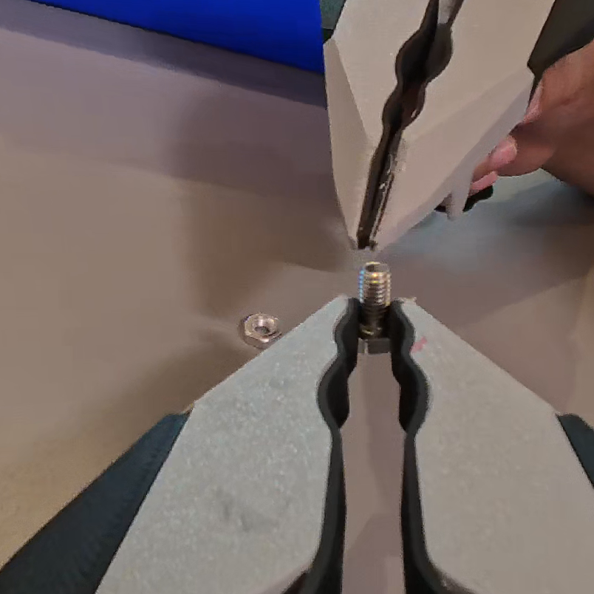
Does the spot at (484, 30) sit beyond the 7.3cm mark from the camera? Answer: yes
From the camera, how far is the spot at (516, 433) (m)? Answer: Around 0.09m.
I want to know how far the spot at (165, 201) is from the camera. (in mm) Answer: I'd say 284mm.
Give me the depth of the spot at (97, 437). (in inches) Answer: The spot at (97, 437) sits about 8in away.
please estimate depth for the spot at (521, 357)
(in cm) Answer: The spot at (521, 357) sits about 25cm away.
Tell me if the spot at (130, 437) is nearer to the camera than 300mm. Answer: yes
